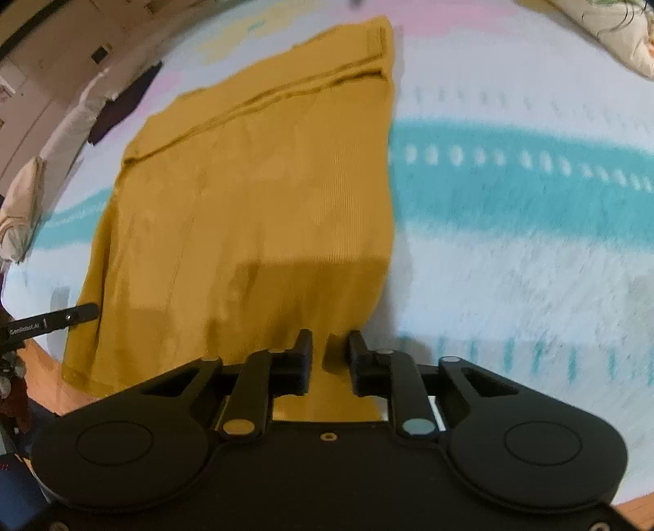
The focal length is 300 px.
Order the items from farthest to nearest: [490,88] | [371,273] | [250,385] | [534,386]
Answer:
[490,88], [371,273], [534,386], [250,385]

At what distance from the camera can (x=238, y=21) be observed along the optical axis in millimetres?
545

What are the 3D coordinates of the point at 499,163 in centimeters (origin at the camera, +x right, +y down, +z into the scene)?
(11.6, -7.5, 17.9)

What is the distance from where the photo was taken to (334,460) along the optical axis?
0.049m

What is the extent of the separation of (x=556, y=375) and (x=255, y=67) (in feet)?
1.527

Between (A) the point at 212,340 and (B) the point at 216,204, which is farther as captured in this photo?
(B) the point at 216,204

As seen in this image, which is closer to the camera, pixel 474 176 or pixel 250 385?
pixel 250 385

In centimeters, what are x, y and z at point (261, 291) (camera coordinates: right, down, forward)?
(-4.6, 1.3, 19.8)

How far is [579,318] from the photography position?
12.7 centimetres

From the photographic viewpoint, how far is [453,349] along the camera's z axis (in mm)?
147

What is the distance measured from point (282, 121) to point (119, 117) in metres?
0.564

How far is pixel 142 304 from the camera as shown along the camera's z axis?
236 mm

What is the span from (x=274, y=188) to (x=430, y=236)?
4.96 inches

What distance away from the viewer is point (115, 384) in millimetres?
212

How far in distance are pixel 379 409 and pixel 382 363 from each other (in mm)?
56

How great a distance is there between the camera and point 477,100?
0.680ft

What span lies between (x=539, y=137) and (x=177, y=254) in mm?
311

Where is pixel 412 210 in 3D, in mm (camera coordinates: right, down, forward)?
(52, -39, 187)

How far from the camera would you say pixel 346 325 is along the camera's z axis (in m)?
0.169

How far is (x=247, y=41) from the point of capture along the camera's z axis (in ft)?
1.460

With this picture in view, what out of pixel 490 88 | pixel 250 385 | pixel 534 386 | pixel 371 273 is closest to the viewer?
pixel 250 385

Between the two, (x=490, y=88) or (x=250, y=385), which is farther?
(x=490, y=88)
